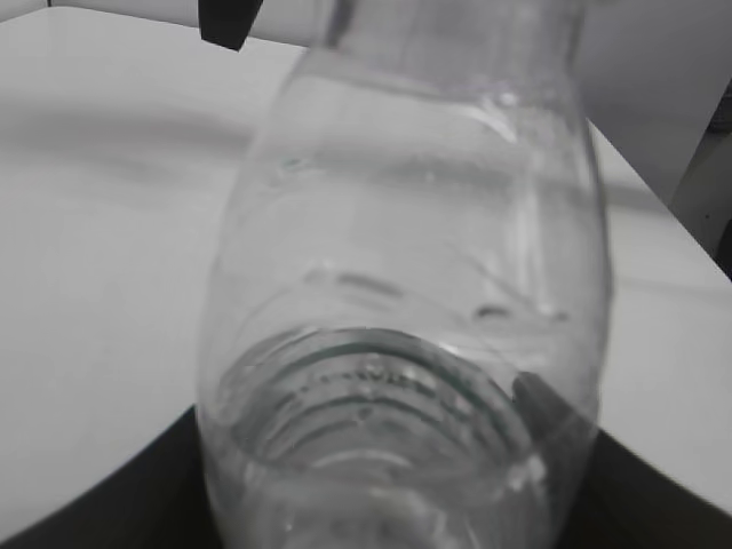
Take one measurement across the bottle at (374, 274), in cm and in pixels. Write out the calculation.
True size ≈ 21.2 cm
Edges: (212, 274), (609, 274)
Apparent size = 609 − 212 = 397 px
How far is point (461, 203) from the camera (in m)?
0.35
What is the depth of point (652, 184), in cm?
69.7
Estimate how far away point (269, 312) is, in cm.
23.7
